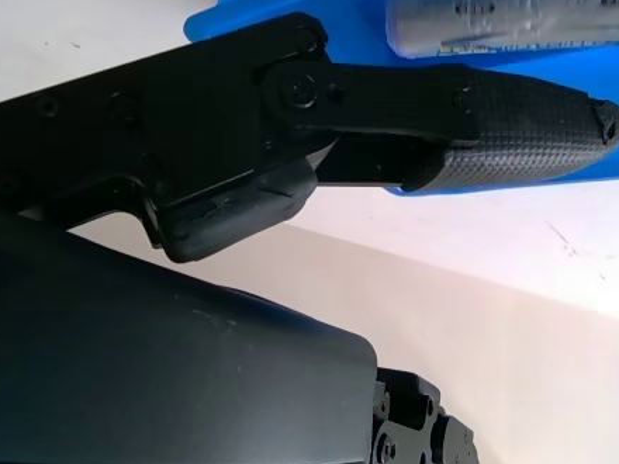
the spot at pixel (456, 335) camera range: 98.6 centimetres
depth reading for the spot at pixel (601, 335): 102.8 centimetres
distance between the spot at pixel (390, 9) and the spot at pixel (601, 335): 101.2 centimetres
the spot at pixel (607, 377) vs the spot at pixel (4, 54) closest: the spot at pixel (4, 54)
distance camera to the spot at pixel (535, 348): 100.3 centimetres
